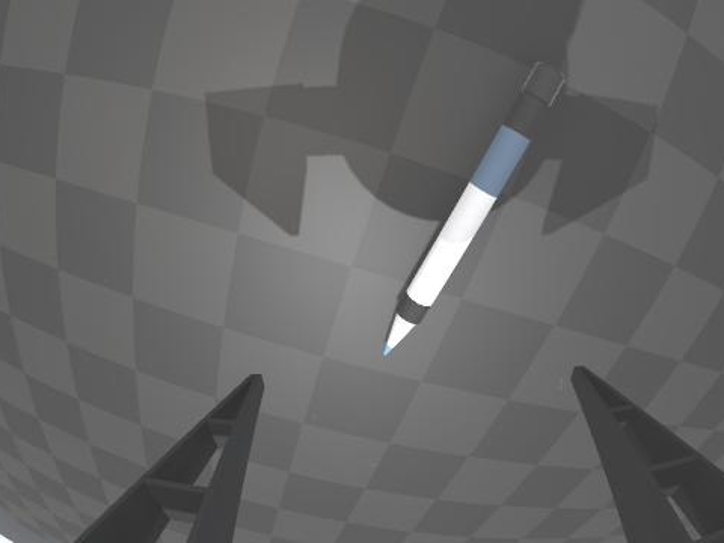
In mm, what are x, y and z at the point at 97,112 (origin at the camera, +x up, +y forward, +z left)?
(62, 134, 105)

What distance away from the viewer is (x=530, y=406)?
0.620ft

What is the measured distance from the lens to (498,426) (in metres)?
0.195

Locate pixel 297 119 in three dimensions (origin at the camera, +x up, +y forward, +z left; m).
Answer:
(0.051, 0.135, 0.022)

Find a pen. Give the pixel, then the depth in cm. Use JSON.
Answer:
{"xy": [477, 198], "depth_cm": 13.3}

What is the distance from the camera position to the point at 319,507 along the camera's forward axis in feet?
0.772

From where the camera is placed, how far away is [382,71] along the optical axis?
0.126 meters

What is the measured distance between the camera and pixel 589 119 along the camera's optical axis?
128 millimetres

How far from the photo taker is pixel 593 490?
0.745 ft

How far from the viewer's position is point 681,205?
13.9 cm

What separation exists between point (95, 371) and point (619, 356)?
0.272 m

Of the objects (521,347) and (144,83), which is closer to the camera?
(144,83)

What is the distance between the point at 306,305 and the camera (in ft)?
0.549

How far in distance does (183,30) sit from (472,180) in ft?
0.376

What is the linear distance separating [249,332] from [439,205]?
95 mm

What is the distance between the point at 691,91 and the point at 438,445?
0.204 meters
